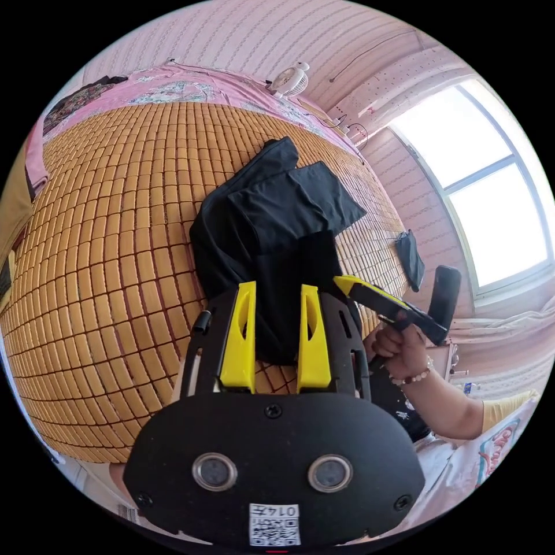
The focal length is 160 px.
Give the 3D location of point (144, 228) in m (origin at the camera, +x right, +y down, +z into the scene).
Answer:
(-0.196, -0.078, 0.180)

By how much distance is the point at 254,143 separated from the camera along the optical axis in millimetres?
348

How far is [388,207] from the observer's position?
809mm

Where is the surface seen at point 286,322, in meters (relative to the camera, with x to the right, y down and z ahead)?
(0.011, 0.060, 0.239)

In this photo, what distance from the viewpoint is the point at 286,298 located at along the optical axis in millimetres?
251

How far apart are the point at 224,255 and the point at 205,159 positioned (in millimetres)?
240

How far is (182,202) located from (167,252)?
0.096m

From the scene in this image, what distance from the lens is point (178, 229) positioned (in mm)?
209

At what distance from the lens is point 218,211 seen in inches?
9.19

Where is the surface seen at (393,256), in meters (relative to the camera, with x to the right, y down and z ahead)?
(0.494, -0.110, 0.595)

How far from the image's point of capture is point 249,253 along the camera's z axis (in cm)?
24.4

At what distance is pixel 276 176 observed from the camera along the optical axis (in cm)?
31.6

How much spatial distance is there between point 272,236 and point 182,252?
15.1 centimetres

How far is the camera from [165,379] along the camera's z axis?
0.153 m

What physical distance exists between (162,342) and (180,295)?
0.215ft

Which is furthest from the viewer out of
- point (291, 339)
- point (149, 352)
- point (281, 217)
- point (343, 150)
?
point (343, 150)

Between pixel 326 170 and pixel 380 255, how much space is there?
35.8 cm

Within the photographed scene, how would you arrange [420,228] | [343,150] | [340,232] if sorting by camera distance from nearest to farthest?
[340,232] < [343,150] < [420,228]

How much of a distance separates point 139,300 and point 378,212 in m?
0.903

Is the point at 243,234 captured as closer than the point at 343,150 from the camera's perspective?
Yes

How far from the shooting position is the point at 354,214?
479 millimetres

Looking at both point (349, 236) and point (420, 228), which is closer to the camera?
point (349, 236)

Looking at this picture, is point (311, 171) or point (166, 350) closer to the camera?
point (166, 350)
